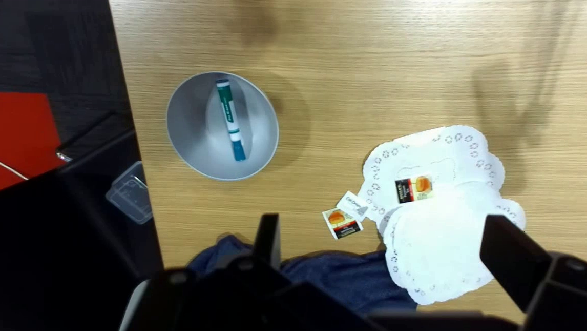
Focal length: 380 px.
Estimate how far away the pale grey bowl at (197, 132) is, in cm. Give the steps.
True span ≈ 16.8 cm
Edges: (222, 72), (222, 180)
Span in the image = 180 - 72 = 108 px
Depth = focal length × true span / span in the image = 380 × 16.8 / 108 = 59.1 cm
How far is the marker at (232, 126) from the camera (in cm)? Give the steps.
True span ≈ 13.4 cm
Edges: (221, 79), (240, 161)
Span in the image = √((240 - 221)² + (161 - 79)²) = 84 px
Depth = focal length × true span / span in the image = 380 × 13.4 / 84 = 60.6 cm
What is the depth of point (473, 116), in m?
0.607
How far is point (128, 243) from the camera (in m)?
1.055
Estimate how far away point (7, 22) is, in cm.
127.7
